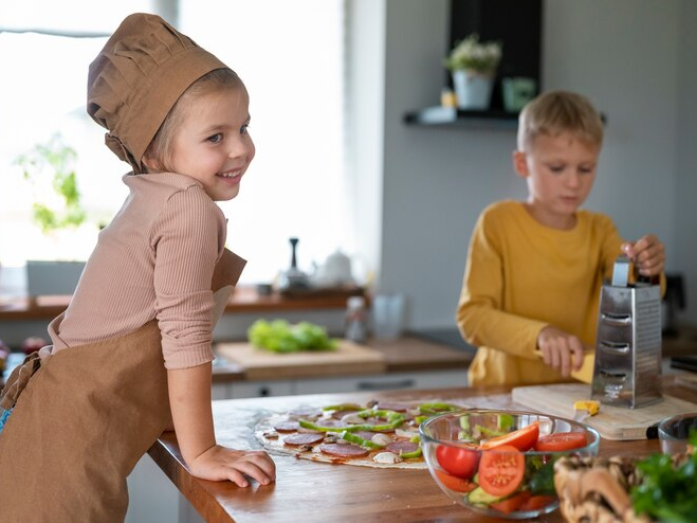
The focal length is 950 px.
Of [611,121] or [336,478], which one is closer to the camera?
[336,478]

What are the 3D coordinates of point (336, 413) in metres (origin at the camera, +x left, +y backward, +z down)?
(0.02, -1.64, 0.26)

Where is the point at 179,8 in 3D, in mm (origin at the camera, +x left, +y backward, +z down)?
(628, -3520, -937)

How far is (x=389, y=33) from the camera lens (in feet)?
11.7

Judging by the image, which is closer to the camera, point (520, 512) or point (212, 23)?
point (520, 512)

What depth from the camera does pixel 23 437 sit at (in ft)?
4.38

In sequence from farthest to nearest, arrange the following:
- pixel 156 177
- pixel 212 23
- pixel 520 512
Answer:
pixel 212 23
pixel 156 177
pixel 520 512

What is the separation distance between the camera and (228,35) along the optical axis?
3607 mm

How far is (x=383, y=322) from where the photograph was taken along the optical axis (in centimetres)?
359

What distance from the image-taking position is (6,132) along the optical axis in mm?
3379

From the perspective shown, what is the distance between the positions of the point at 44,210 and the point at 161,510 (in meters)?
1.92

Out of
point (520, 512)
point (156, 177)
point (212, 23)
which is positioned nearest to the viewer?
point (520, 512)

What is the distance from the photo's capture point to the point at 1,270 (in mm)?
3418

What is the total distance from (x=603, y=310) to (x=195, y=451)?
77 cm

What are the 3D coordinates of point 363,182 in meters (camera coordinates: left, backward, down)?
(-0.06, -3.79, -0.31)

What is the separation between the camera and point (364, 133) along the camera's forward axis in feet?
12.3

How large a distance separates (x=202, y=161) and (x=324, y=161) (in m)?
2.48

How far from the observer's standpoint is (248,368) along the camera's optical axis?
9.45 ft

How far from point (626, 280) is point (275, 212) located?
7.31 ft

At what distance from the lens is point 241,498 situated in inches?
46.6

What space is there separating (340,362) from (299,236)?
0.90 metres

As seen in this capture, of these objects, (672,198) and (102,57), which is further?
(672,198)

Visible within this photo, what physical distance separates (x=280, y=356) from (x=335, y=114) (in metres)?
1.17
